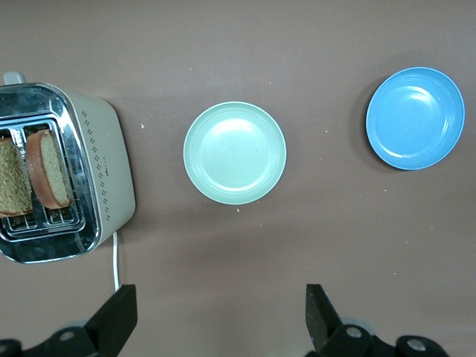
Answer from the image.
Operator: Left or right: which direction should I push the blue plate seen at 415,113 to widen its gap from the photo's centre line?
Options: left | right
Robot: right
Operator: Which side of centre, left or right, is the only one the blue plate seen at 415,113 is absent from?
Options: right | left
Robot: left
